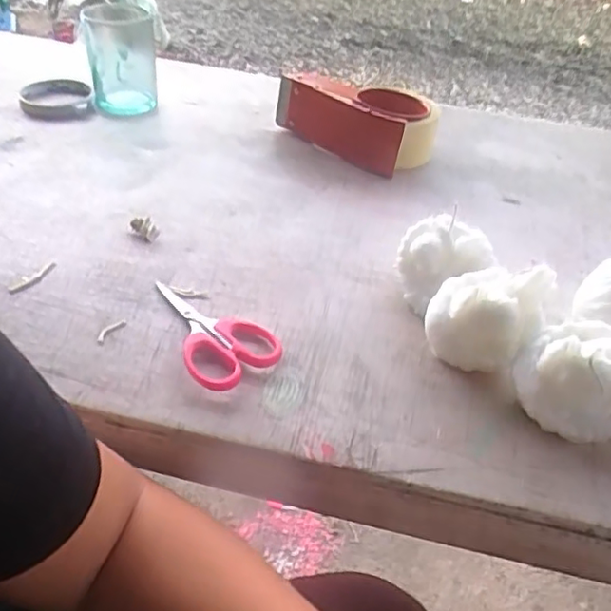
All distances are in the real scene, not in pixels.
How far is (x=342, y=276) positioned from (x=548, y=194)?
27.6 centimetres

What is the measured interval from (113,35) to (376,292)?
464 mm

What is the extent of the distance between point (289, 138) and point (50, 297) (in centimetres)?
33.2

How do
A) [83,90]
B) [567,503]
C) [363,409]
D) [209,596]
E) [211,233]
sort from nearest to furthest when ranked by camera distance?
[209,596] < [567,503] < [363,409] < [211,233] < [83,90]

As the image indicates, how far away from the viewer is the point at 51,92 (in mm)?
689

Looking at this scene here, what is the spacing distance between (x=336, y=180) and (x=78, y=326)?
0.29 metres

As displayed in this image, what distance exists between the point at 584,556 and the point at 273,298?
0.839 feet

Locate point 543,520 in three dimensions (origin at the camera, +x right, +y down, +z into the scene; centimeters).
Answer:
(13.2, 11.9, 34.1)

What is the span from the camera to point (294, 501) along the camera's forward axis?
1.229 feet

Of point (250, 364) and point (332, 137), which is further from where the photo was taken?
point (332, 137)

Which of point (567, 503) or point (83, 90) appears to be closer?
point (567, 503)

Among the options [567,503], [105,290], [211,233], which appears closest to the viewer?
[567,503]

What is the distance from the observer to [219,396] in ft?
1.25

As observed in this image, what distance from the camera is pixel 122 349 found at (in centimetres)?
40.6

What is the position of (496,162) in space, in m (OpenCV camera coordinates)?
(0.207, -0.155, 0.669)

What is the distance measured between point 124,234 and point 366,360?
9.01 inches

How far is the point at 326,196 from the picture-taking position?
572 mm

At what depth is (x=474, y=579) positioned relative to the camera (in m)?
1.03

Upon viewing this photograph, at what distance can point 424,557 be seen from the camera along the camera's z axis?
1070 mm

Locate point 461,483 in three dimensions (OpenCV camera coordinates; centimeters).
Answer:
(8.9, 10.1, 35.1)

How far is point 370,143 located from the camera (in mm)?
625

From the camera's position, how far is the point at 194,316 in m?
0.43
